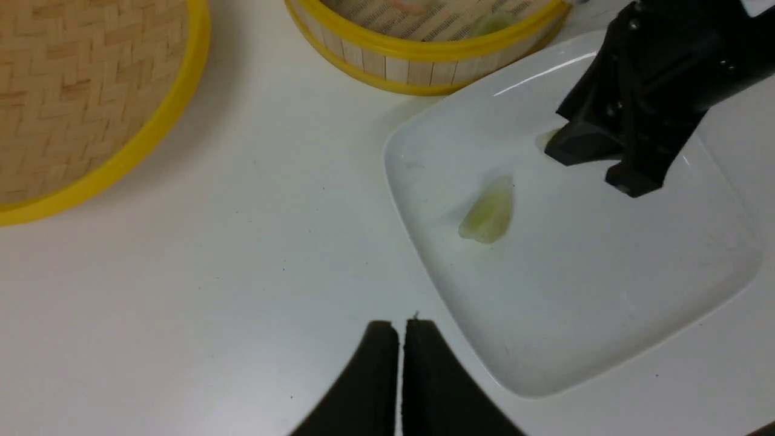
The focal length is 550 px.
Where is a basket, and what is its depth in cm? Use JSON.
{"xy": [410, 53], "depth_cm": 38.6}
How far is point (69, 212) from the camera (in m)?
0.430
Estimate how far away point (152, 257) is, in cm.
42.2
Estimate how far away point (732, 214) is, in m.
0.430
